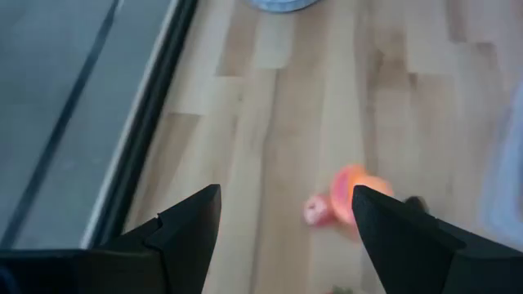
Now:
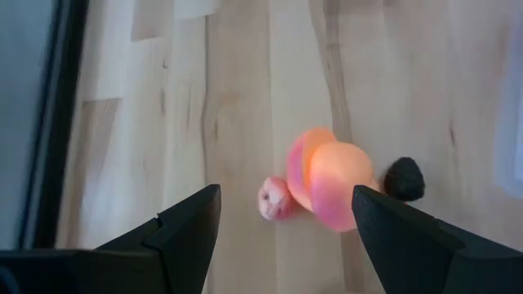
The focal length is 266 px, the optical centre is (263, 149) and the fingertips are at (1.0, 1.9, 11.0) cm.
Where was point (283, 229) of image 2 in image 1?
[317, 233]
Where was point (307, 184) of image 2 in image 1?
[347, 201]
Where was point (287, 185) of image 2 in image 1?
[330, 200]
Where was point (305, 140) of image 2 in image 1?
[349, 170]
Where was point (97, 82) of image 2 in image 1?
[184, 100]
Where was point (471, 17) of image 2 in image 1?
[472, 106]
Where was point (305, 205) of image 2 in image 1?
[342, 217]
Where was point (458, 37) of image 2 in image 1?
[463, 118]
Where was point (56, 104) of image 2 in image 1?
[150, 112]
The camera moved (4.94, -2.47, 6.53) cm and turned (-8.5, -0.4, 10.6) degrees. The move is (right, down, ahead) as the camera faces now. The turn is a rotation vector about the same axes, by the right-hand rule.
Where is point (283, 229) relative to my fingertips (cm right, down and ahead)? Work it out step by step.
In image 1: (317, 233)
Lens distortion: small
With the camera's turn undone = (317, 233) rotated by (8.5, 0.4, -10.6) degrees = (328, 181)
Shift in y = 181 − 229 = -48 px
Pixels from centre = 181 − 149 = 32 px
Depth = (focal length × move down − pixels from centre × move ahead) ÷ shift = (266 × (-2.47) − 32 × 6.53) ÷ (-48) = (-657.02 − 208.96) ÷ (-48) = -865.98 ÷ (-48) = 18.0 cm
Right of the camera = (x − centre x) × depth ÷ focal length = (283 − 263) × 18.0 ÷ 266 = 1.4 cm
Down from the camera = (y − centre y) × depth ÷ focal length = (229 − 149) × 18.0 ÷ 266 = 5.4 cm
Offset = (right, down, depth) − fingertips = (1.4, 5.4, 18.0) − (1.0, 1.9, 11.0) = (0.4, 3.5, 7.0) cm
Between the fingers? no
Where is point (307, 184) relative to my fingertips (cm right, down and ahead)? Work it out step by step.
In image 1: (347, 201)
Lens distortion: small
With the camera's turn undone = (347, 201) rotated by (8.5, 0.4, -10.6) degrees = (352, 145)
Shift in x = 352 − 307 = 45 px
Pixels from centre = 352 − 263 = 89 px
Depth = (focal length × move right − pixels from centre × move ahead) ÷ shift = (266 × 4.94 − 89 × 6.53) ÷ 45 = (1314.04 − 581.17) ÷ 45 = 732.87 ÷ 45 = 16.3 cm
Right of the camera = (x − centre x) × depth ÷ focal length = (307 − 263) × 16.3 ÷ 266 = 2.7 cm
Down from the camera = (y − centre y) × depth ÷ focal length = (184 − 149) × 16.3 ÷ 266 = 2.1 cm
Offset = (right, down, depth) − fingertips = (2.7, 2.1, 16.3) − (1.0, 1.9, 11.0) = (1.7, 0.2, 5.3) cm
Between the fingers? no
